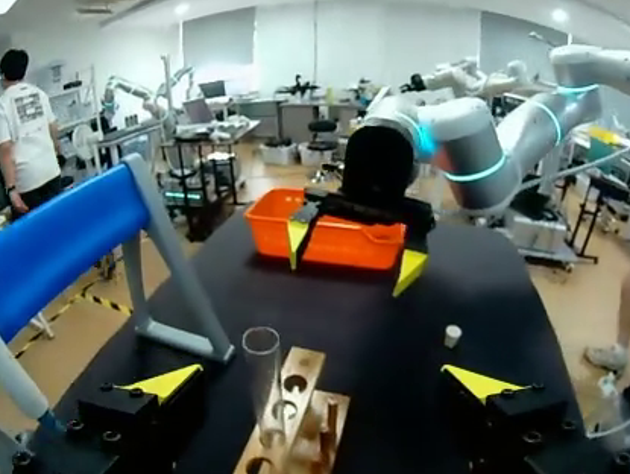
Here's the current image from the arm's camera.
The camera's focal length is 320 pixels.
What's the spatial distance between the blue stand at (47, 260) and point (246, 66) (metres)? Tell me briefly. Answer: About 5.76m, straight-line.
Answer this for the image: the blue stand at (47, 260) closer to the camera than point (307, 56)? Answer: Yes
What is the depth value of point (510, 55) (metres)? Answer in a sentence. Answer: It's 3.83m away.
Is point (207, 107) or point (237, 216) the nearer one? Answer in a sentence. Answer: It's point (237, 216).
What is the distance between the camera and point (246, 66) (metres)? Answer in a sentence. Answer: It's about 5.00m away.
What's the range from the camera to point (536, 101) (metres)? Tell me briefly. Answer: About 0.45m from the camera.
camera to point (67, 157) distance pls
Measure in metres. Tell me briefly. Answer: About 3.21m.
